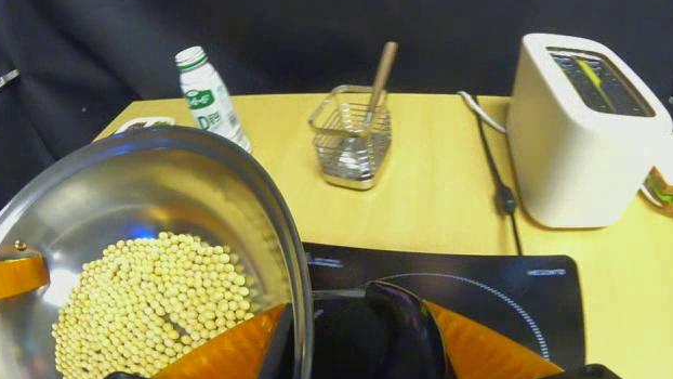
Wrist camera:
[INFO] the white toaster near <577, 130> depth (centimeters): 24
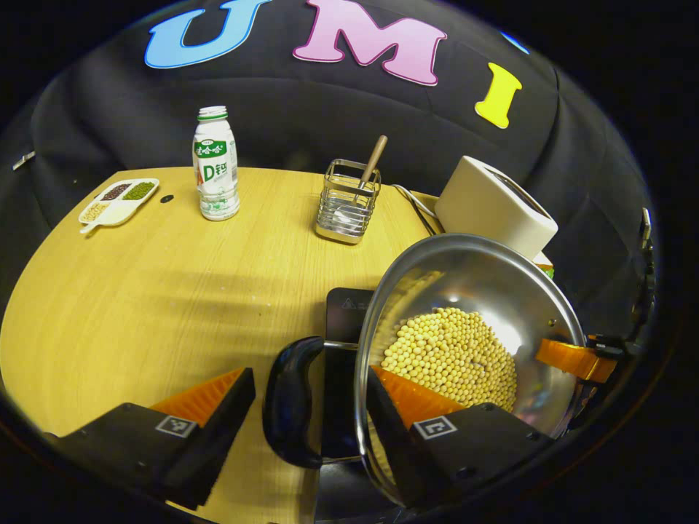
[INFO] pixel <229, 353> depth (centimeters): 19
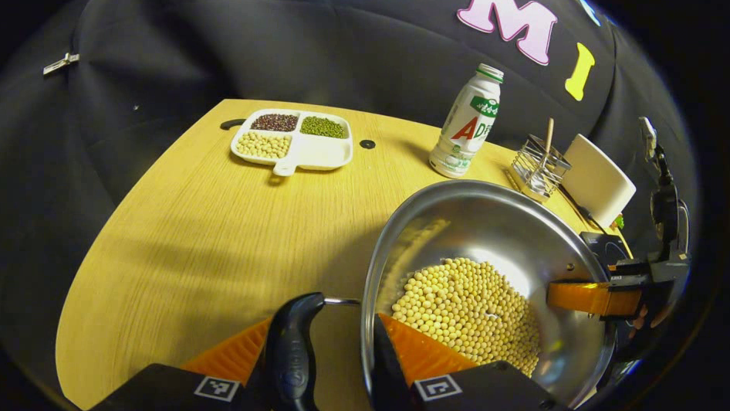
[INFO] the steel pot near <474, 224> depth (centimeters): 23
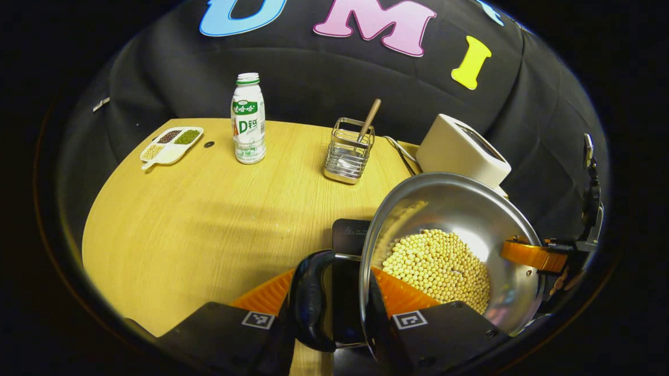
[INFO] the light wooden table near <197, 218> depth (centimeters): 23
